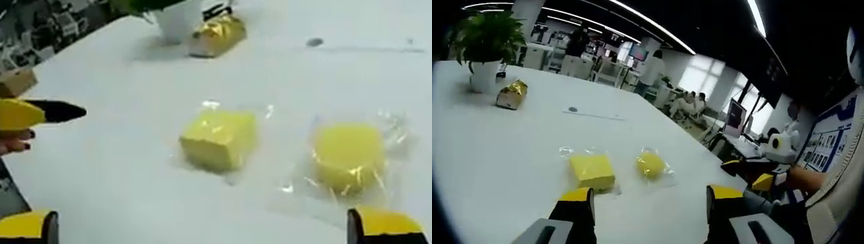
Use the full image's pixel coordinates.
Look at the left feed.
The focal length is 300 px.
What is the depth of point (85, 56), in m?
1.355
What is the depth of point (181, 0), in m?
0.865
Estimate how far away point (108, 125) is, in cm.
59.8
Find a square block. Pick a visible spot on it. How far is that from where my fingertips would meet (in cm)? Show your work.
Where the fingertips would meet: pixel (226, 205), depth ≈ 12.8 cm
Square block: pixel (218, 138), depth ≈ 36.5 cm
Forward = object depth − fingertip depth = 36.5 − 12.8 = 23.7 cm
Right of the fingertips ≈ 0.9 cm
Down from the fingertips ≈ 1.2 cm
Straight-line distance = √(forward² + right² + down²) = √(23.7² + 0.9² + 1.2²) = 23.7 cm
